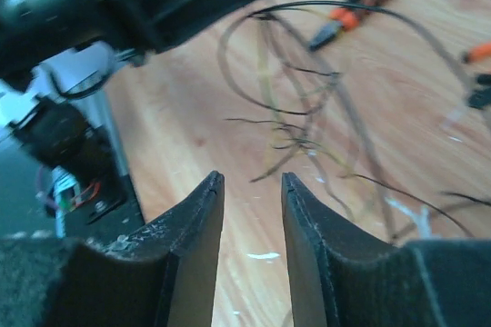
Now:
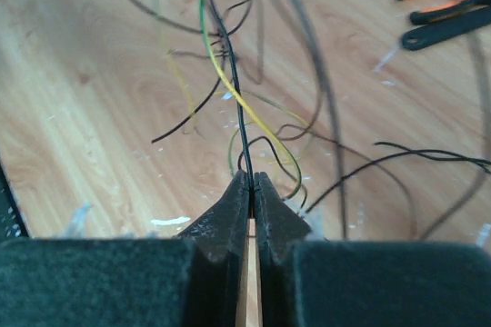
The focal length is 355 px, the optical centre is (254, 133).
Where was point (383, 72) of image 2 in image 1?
[449, 129]
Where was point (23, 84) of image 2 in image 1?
[157, 147]
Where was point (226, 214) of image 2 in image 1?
on the gripper
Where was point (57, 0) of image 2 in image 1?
[181, 82]
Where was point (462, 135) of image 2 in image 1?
out of view
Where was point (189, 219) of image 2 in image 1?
[278, 255]
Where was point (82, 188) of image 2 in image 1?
hidden
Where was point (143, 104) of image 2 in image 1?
[243, 161]
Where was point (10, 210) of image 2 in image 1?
hidden
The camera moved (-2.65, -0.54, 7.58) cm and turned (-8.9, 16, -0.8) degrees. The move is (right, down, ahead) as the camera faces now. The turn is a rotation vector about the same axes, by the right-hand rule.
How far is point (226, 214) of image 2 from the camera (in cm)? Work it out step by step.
Match in image 1: it moves with the camera, so can't triangulate
Estimated depth ≈ 9.5 cm
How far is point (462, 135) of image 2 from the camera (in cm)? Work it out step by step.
Match in image 1: out of view, so can't triangulate
Estimated depth ≈ 30.9 cm
